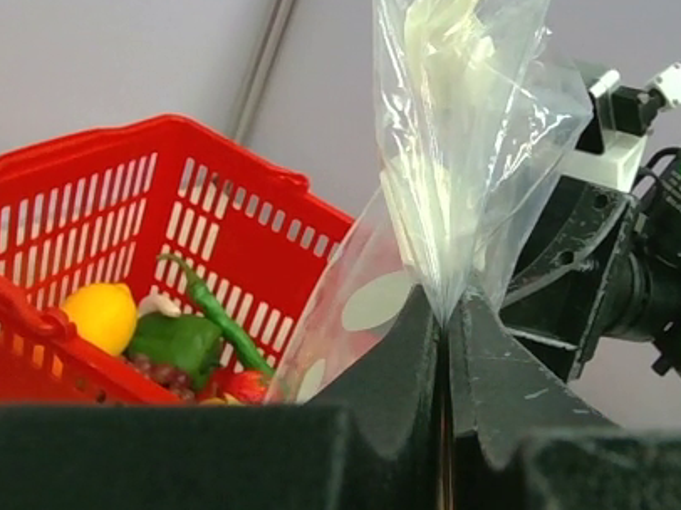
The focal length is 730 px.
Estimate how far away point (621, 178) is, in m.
0.360
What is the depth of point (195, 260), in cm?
75.0
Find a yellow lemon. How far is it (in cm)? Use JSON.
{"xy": [99, 306], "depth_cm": 64.4}
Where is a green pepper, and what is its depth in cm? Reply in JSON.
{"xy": [198, 289], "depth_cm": 73.4}
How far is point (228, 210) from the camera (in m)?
0.728
